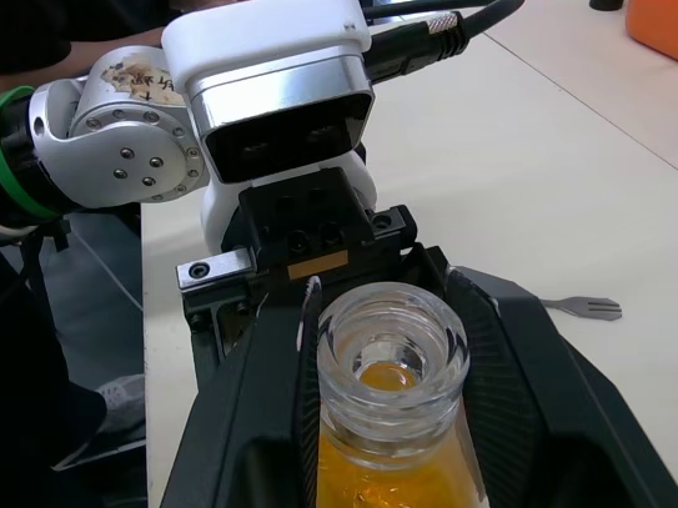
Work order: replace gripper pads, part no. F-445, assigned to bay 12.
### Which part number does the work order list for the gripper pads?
The work order lists part number F-445.

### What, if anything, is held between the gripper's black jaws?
The gripper is holding an open clear glass bottle with orange-yellow contents.

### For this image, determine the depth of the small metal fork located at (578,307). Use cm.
28.0 cm

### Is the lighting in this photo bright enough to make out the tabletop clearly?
Yes, bright enough

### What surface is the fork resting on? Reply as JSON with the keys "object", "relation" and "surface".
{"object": "fork", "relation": "on", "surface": "white table"}

